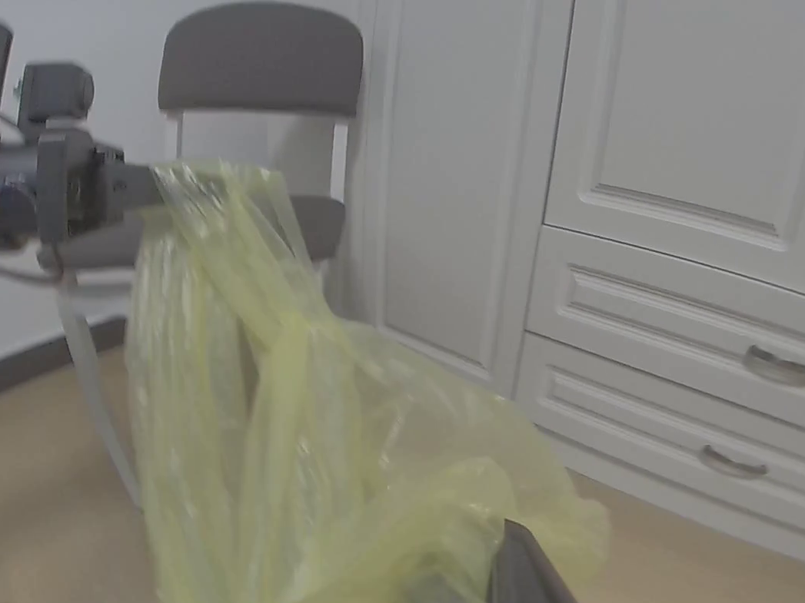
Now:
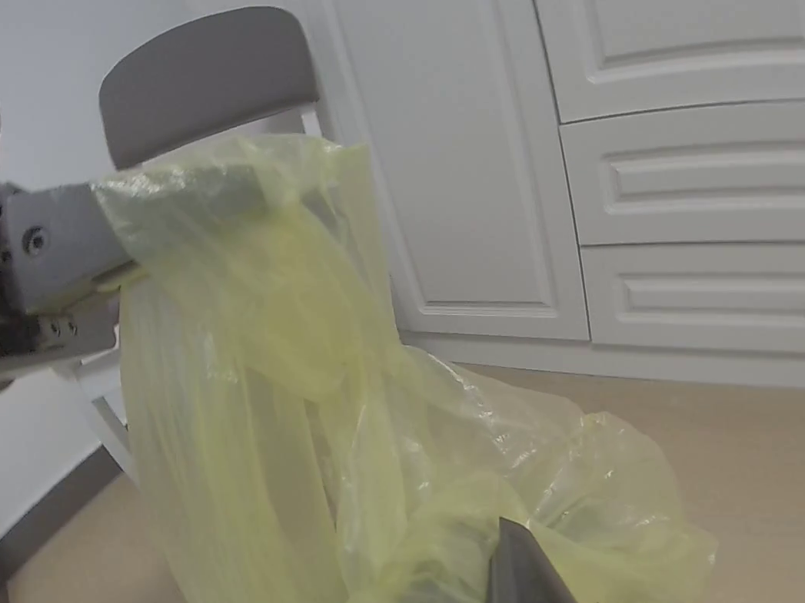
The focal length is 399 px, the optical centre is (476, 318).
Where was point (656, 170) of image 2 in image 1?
[608, 292]
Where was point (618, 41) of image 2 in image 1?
[615, 174]
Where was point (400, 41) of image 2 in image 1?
[440, 97]
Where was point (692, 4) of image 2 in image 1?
[689, 165]
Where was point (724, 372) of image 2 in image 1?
[614, 477]
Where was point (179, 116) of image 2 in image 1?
[230, 87]
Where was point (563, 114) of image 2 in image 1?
[549, 216]
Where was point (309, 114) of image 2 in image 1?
[342, 127]
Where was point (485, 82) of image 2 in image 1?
[495, 163]
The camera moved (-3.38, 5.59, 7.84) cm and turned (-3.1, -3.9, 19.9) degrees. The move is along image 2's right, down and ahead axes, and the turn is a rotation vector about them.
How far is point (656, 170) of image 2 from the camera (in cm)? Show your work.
In image 1: (608, 292)
Lens distortion: too large to triangulate
Estimated depth: about 48.4 cm
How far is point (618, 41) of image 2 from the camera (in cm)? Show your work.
In image 1: (615, 174)
Lens distortion: too large to triangulate
Estimated depth: about 42.4 cm
